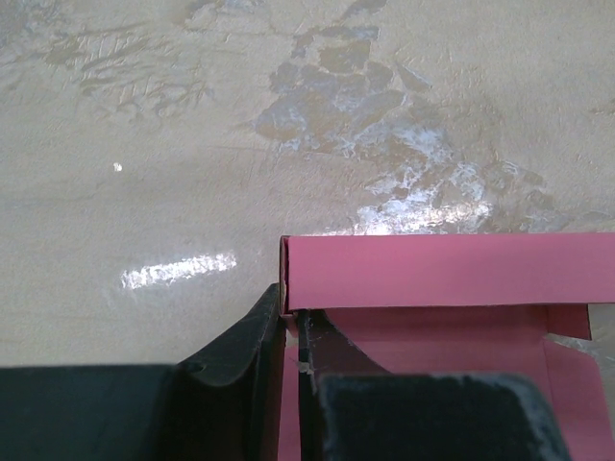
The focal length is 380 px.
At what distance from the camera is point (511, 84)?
20.5 centimetres

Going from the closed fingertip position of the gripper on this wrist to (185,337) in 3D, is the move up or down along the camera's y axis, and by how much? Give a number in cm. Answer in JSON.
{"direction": "down", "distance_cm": 2.7}

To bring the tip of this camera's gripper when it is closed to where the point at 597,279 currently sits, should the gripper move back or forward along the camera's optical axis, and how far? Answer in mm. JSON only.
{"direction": "back", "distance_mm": 40}

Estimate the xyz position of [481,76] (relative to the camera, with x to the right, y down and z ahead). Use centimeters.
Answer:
(9.3, -8.7, 20.6)

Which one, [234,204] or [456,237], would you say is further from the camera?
[234,204]

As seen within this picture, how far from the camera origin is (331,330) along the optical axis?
0.10 metres

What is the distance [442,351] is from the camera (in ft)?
0.59

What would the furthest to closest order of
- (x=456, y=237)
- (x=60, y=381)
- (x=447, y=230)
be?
1. (x=447, y=230)
2. (x=456, y=237)
3. (x=60, y=381)

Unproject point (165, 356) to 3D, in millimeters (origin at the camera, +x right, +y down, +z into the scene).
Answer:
(-73, 61, 184)

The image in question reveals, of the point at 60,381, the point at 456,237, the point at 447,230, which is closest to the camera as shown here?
the point at 60,381

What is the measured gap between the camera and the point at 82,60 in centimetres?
21.1

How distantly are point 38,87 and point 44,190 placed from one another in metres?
0.06

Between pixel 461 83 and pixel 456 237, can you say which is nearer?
pixel 456 237

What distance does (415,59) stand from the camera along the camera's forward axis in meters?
0.21

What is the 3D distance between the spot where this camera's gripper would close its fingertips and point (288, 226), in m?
0.05

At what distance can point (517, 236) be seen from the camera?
113mm

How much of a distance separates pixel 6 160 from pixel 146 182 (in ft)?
0.26

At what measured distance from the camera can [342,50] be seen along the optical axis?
0.687ft

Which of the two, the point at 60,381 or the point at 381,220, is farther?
the point at 381,220

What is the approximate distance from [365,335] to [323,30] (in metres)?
0.17

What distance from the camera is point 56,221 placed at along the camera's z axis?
19.6 cm

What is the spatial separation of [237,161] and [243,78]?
0.05 m

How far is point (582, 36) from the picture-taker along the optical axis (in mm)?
209

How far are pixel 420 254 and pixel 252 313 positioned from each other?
53 millimetres

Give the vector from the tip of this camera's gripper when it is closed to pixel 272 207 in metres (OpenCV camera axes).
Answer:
(-0.013, -0.038, 0.047)

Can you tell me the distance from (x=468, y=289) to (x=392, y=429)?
8.7 centimetres

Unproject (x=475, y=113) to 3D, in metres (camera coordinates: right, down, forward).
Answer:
(0.088, -0.065, 0.202)
